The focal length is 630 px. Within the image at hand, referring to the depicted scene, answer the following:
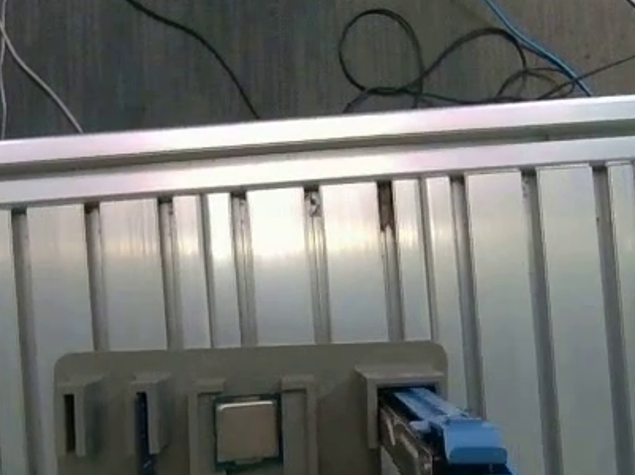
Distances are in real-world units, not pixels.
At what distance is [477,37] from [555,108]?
968 millimetres

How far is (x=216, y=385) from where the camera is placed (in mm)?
313

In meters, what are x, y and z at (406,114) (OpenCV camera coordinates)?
(0.048, -0.066, 0.353)

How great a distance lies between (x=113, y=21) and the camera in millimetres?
1243

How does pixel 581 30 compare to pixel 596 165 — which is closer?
pixel 596 165

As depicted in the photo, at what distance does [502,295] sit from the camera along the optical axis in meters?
0.343

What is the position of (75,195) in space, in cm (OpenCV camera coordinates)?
(-13.2, -2.2, 34.3)

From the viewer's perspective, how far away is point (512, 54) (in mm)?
1252

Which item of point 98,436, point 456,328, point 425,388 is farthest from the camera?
point 456,328

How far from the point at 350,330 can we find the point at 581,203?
14.6 centimetres

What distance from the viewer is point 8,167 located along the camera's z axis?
0.345 m

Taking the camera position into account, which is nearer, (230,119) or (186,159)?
(186,159)

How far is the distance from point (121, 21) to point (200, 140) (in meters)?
1.014

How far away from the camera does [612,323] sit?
34.4 centimetres

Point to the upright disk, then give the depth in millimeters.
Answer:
[456,469], 177 millimeters

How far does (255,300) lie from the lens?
13.34 inches

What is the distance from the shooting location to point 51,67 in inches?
48.47

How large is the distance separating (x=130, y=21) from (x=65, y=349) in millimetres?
1048
